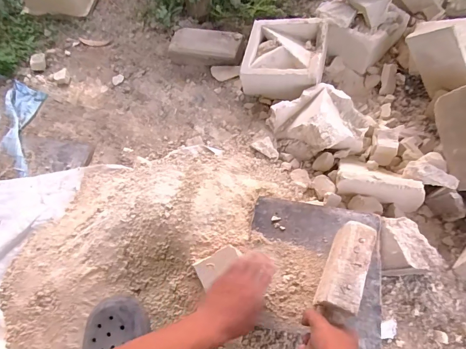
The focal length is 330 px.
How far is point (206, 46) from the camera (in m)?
0.964
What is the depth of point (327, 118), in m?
0.765
